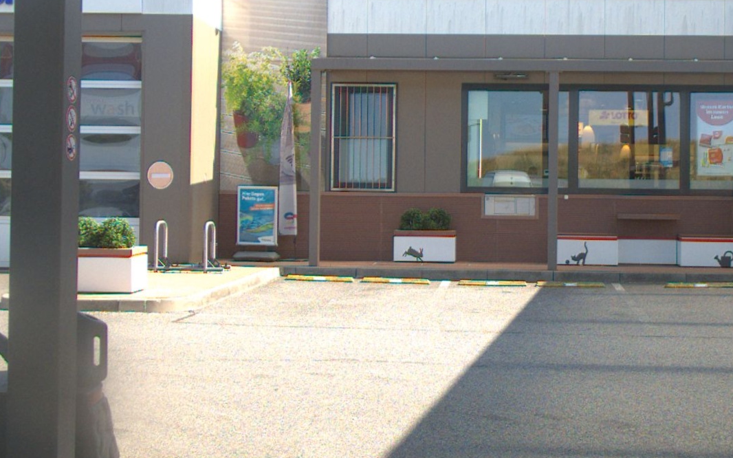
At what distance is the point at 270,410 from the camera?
297 inches

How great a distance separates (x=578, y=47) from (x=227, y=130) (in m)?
6.05

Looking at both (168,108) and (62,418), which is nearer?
(62,418)

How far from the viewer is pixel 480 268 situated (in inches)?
666

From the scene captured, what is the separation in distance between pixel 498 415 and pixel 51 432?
3676 mm

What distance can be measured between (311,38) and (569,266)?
567 cm

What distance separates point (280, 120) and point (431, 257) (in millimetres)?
3433

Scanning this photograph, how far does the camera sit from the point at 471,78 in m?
18.5

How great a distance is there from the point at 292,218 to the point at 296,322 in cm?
701

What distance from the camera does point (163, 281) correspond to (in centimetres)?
1455

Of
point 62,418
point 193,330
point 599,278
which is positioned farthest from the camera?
point 599,278

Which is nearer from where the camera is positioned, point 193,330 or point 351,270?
point 193,330

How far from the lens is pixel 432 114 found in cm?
1858

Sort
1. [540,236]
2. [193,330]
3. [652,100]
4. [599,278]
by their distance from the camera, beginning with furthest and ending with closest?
[652,100]
[540,236]
[599,278]
[193,330]

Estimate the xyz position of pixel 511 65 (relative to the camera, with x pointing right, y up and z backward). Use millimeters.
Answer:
(2217, 2387, -16823)

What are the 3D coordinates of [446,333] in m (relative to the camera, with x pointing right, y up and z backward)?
(0.80, -1.00, -11.15)

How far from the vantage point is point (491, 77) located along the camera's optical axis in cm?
1848

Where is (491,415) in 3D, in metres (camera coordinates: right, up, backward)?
(0.81, -1.16, -7.26)

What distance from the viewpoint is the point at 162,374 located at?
29.1 ft

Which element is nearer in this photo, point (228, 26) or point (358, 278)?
point (358, 278)

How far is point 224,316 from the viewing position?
12.3 meters

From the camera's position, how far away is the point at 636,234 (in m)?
18.1

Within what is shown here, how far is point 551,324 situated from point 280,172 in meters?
8.06
